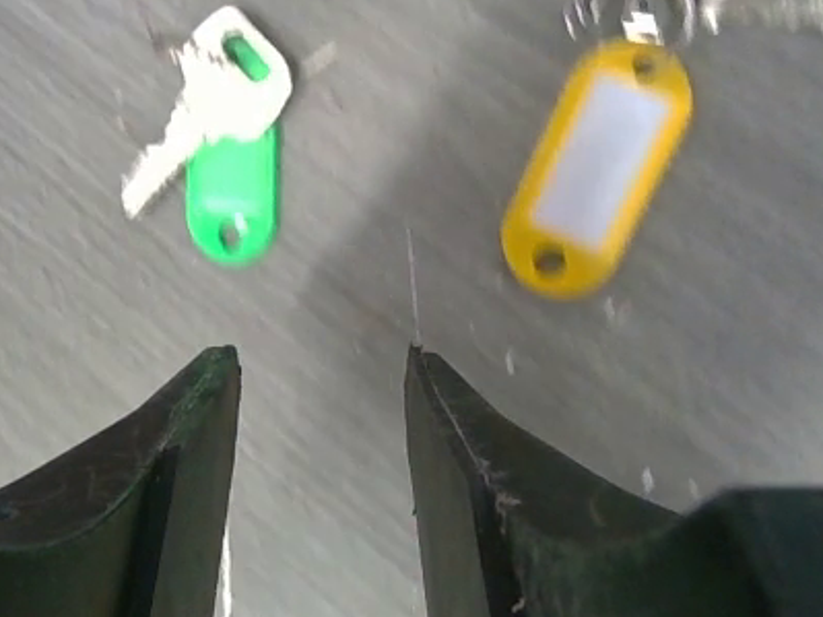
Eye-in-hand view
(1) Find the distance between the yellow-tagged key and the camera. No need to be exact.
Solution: 14 centimeters
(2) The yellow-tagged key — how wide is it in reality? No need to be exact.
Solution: 2 centimeters
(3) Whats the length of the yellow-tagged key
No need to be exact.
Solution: 5 centimeters
